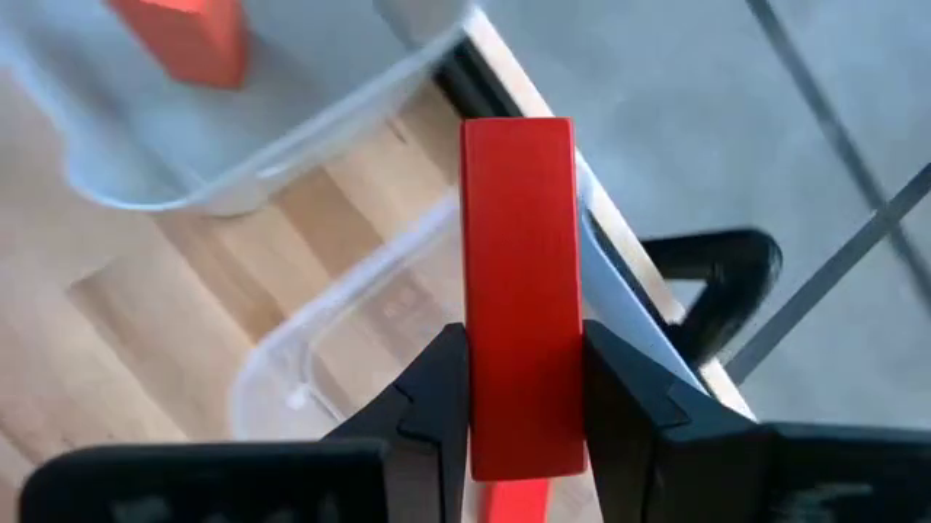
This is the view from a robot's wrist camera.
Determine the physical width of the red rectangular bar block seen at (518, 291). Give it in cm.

2 centimetres.

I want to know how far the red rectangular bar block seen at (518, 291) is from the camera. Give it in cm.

10 centimetres.

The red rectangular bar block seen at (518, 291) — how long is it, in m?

0.07 metres.

